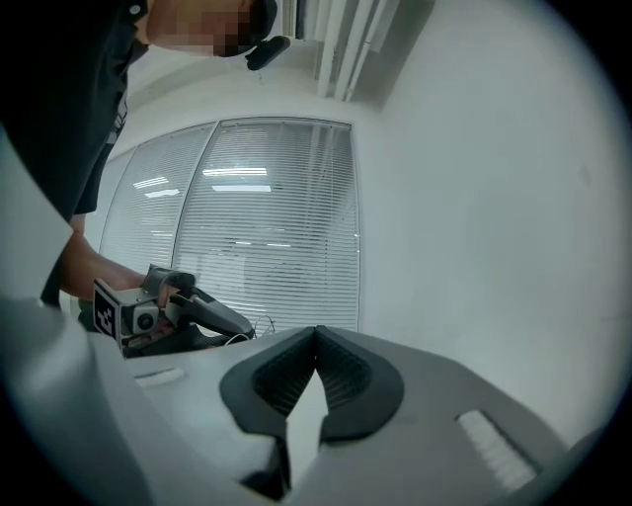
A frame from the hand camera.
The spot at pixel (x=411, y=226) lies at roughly 22.6 in from the camera.
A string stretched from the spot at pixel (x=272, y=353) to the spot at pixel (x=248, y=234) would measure 29.3 in.
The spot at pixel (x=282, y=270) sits 27.8 in from the camera.
